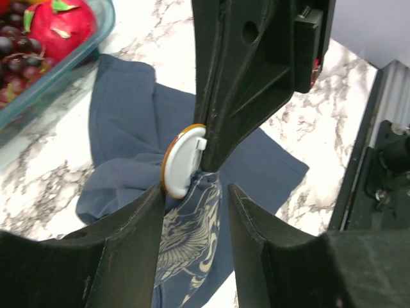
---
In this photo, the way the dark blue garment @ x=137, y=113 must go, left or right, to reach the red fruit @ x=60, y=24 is left.
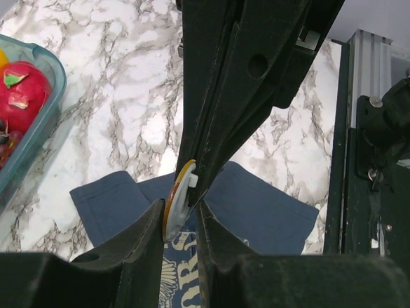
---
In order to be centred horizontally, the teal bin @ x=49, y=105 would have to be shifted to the right.
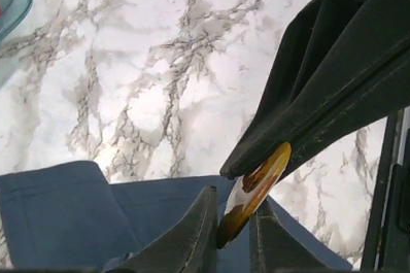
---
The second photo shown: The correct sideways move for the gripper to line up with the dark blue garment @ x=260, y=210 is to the right.
